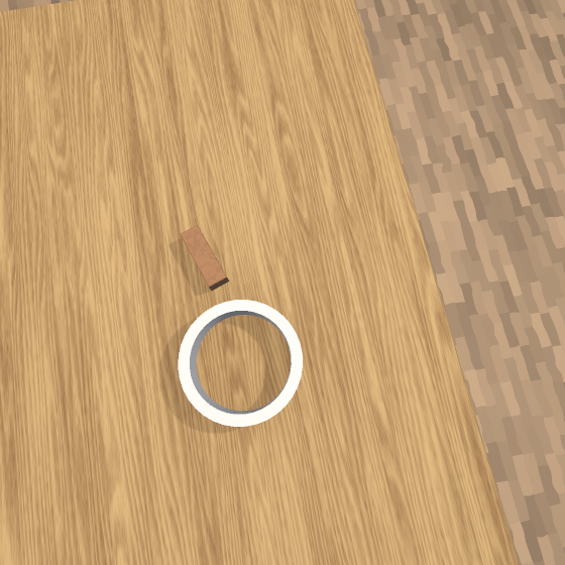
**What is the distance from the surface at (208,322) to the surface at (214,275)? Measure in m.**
0.039

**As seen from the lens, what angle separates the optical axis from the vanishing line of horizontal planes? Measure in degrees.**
77

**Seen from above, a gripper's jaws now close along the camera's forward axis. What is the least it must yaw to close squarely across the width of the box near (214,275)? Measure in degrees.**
60

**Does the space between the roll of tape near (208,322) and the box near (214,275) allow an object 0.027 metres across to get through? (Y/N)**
N

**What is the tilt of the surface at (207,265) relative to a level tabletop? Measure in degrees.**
0

